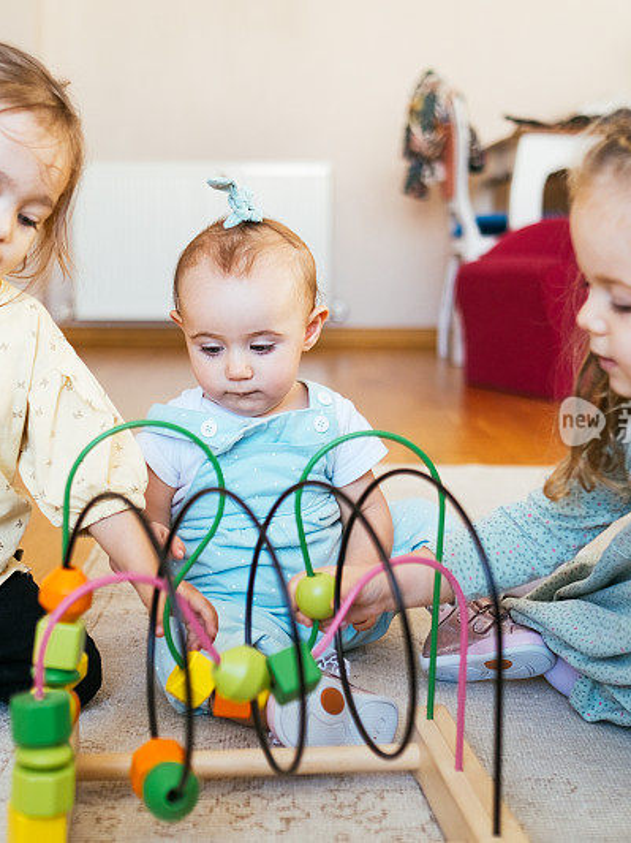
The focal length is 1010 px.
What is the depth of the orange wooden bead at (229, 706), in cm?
96.7
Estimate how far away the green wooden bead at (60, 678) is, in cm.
65.7
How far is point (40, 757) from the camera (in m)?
0.63
